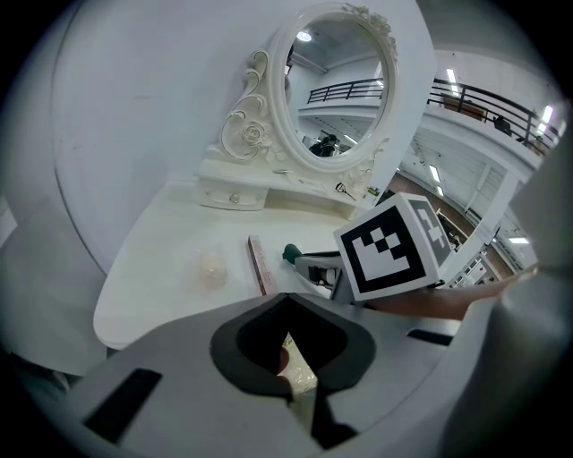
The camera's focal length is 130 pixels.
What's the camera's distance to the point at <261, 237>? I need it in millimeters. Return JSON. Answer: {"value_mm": 295}
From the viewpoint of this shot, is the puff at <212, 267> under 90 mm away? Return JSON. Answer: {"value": false}
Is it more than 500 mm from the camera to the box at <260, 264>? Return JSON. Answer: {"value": false}
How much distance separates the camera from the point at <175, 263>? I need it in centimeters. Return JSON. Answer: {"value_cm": 17.4}
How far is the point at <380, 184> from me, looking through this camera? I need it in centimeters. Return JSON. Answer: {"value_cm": 66.5}
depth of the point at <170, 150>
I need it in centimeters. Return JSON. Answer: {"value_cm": 29.4}
